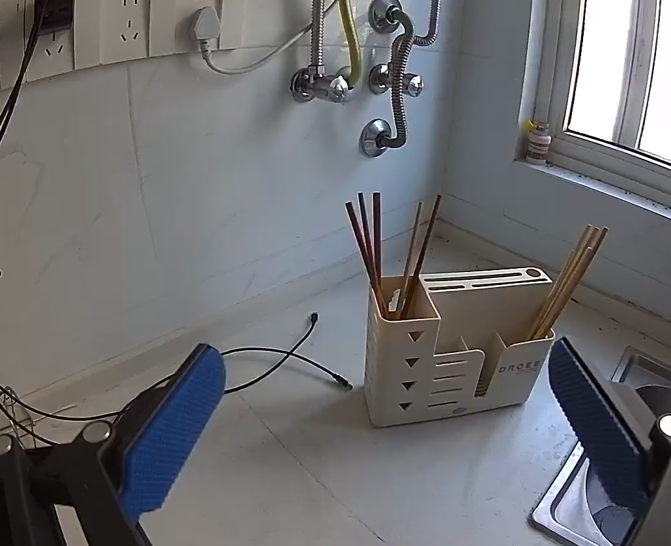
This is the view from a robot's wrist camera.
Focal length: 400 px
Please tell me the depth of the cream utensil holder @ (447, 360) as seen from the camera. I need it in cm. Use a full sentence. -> The cream utensil holder @ (447, 360) is at a depth of 40.1 centimetres.
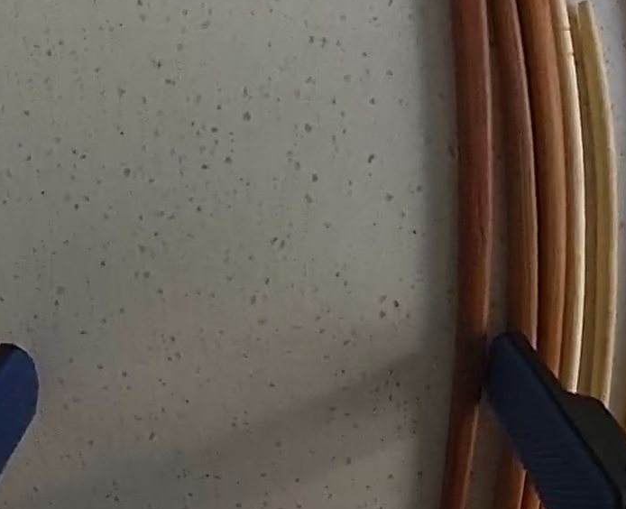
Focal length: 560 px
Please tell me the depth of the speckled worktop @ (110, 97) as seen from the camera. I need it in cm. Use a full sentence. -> The speckled worktop @ (110, 97) is at a depth of 10.2 centimetres.
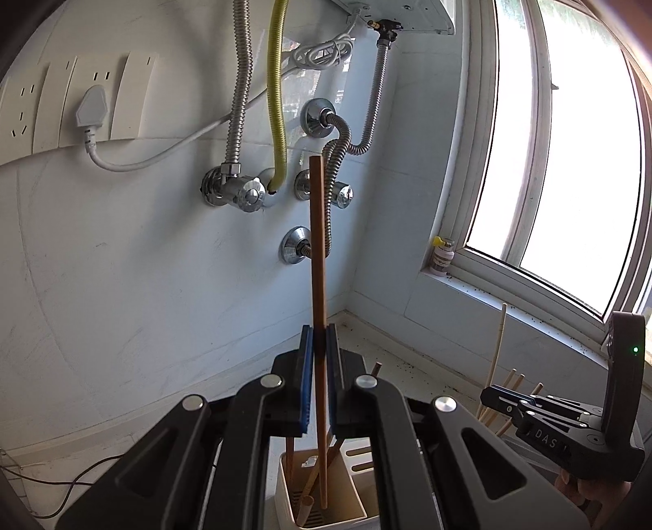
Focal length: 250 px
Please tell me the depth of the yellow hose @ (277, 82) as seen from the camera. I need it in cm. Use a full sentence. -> The yellow hose @ (277, 82) is at a depth of 20.1 centimetres.
